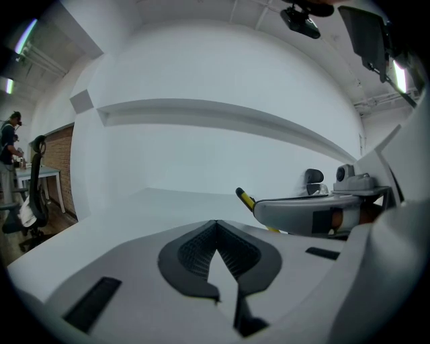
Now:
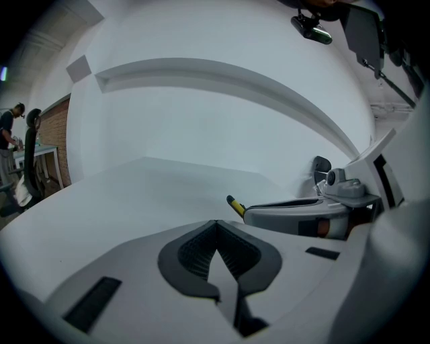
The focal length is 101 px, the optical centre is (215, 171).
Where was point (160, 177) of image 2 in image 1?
[165, 209]
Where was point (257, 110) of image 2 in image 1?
[248, 137]
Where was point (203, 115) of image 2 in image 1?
[199, 147]
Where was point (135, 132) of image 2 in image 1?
[138, 164]
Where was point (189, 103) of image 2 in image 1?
[186, 137]
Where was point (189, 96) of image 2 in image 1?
[185, 131]
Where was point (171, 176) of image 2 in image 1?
[174, 208]
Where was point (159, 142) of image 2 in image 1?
[161, 174]
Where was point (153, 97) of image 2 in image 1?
[153, 132]
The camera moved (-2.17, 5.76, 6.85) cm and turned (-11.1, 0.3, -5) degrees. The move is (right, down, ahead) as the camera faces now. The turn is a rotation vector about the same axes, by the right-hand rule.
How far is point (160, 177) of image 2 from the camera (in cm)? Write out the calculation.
Same point in image 1: (165, 209)
Lens distortion: too large to triangulate
Depth by eye ≈ 47.4 cm
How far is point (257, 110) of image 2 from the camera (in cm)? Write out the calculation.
Same point in image 1: (248, 137)
Lens distortion: too large to triangulate
Depth by eye ≈ 71.0 cm
